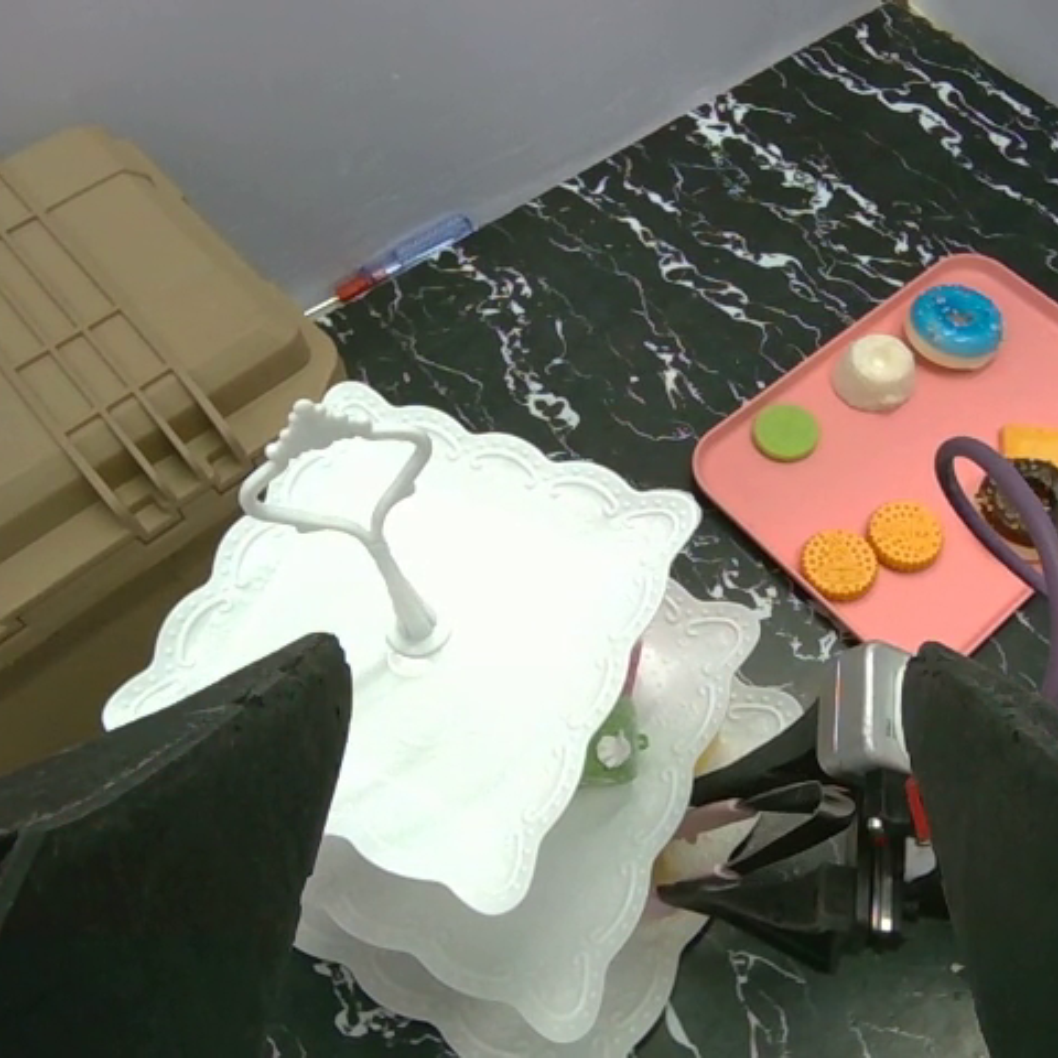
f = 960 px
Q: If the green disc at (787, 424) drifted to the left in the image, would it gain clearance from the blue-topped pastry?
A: yes
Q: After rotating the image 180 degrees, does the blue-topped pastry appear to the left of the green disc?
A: yes
